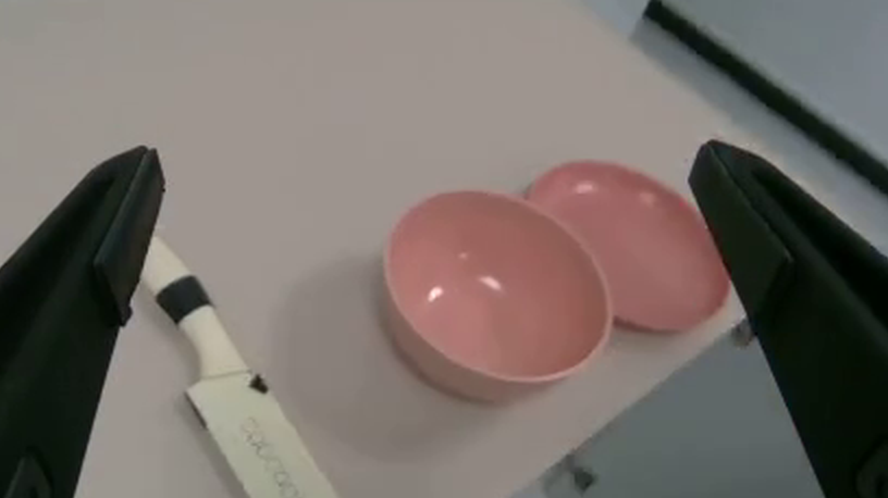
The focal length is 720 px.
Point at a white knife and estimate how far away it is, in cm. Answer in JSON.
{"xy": [244, 438], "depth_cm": 41.0}
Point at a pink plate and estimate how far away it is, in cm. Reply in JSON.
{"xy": [630, 246], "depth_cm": 60.3}
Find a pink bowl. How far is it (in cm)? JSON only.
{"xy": [492, 290], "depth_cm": 51.7}
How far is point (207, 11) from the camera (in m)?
0.693
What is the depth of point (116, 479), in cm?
38.8
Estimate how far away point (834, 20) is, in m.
1.861
